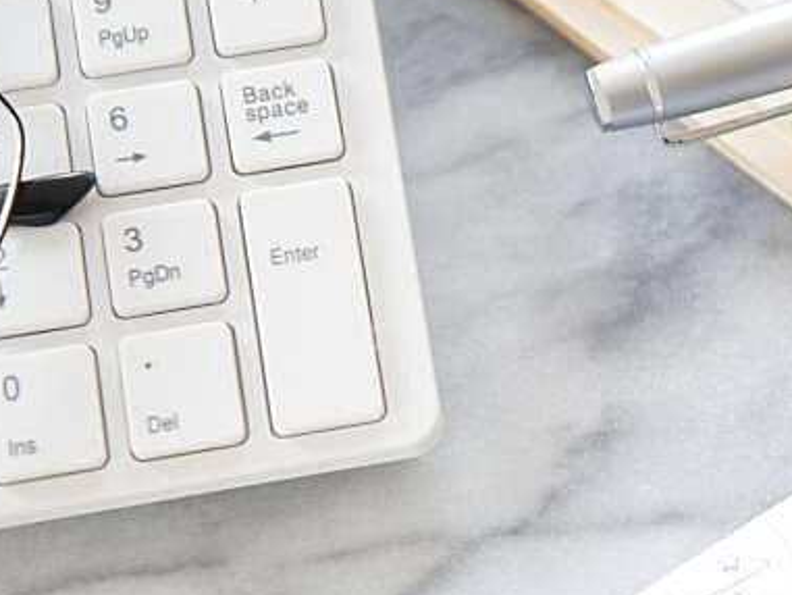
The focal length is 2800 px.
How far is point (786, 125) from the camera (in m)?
0.426
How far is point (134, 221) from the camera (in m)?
0.403
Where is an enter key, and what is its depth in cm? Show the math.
Location: (310, 306)
Edge pixels: (292, 184), (331, 429)
Apparent size = sqrt((331 - 292)**2 + (429 - 184)**2) = 248 px
True size ~ 3.6 cm
Distance from the camera = focal length * true size / apparent size = 2800 * 3.6 / 248 = 40.6 cm
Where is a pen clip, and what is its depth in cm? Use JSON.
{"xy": [788, 105], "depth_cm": 41.7}
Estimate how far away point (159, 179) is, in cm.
40.5
